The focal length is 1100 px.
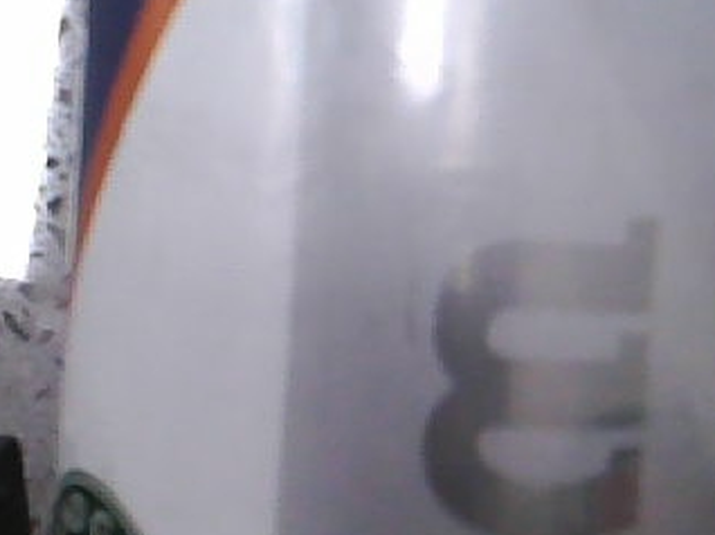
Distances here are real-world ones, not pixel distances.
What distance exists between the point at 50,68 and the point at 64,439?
0.227 ft

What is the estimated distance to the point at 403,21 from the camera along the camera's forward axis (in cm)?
7.5

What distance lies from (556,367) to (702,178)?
0.018 m

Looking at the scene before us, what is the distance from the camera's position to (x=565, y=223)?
0.258ft

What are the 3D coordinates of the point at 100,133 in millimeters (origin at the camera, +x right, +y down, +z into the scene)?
(-20, -10, 85)

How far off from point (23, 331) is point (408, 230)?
0.286 ft

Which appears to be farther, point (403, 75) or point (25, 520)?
point (25, 520)

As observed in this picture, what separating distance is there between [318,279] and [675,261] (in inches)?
1.04

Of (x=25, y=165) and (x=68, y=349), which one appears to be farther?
(x=25, y=165)

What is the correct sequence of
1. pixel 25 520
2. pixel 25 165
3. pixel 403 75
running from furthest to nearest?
pixel 25 165 > pixel 25 520 > pixel 403 75

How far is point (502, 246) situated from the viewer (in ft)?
0.256

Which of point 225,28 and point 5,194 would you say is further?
point 5,194

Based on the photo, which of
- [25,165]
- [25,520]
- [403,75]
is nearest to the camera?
[403,75]

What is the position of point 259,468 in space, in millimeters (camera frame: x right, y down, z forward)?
(-7, 14, 80)

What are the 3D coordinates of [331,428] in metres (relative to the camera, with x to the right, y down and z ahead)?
(-0.002, 0.011, 0.079)

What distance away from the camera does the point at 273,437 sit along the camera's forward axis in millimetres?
79

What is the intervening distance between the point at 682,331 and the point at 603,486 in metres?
0.013

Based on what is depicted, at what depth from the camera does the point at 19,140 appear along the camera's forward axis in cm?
14.6

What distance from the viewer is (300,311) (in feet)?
0.256

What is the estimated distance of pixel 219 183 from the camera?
78 millimetres

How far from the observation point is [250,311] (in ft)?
0.258

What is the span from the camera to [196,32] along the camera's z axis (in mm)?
78
